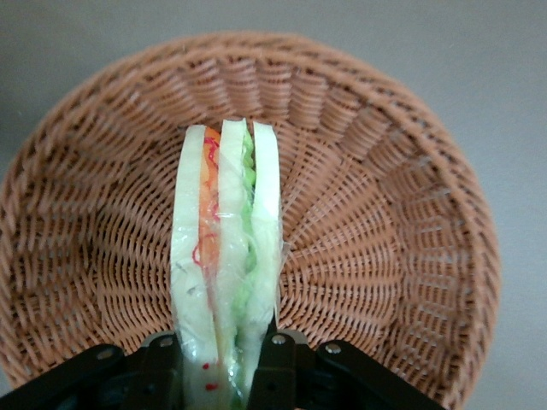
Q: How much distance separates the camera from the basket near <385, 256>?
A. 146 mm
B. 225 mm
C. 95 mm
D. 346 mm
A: B.
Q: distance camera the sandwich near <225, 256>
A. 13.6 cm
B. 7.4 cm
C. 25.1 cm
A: A.
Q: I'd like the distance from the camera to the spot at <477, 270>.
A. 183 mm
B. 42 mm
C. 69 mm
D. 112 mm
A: A.
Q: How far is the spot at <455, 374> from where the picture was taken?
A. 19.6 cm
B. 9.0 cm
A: A.
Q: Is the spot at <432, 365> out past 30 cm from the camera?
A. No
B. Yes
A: A.
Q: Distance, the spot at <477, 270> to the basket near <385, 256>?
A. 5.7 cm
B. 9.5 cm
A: A.
